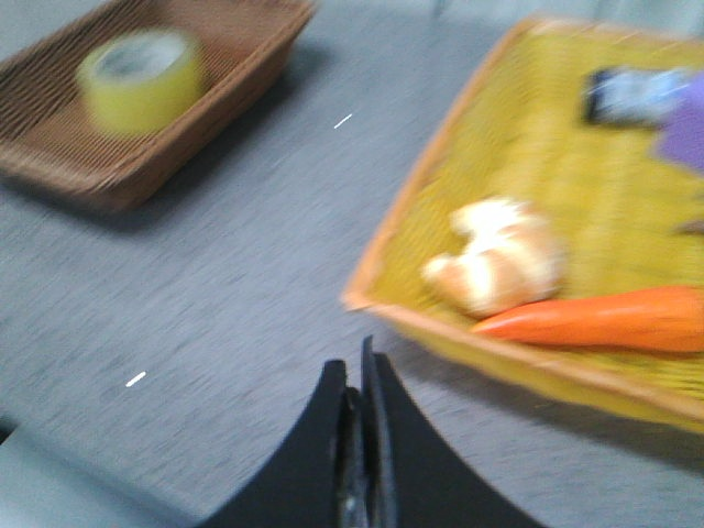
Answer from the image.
- Point to a carrot, then give the depth in inches.
- 600,319, 13.1 in
- Tell me the distance between the camera and the point at 284,59.
- 23.8 in
- Camera distance of the point at 205,196?
- 19.6 in
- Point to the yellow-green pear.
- I can't see the yellow-green pear here.
- Depth estimate for the tape, please.
- 21.1 in
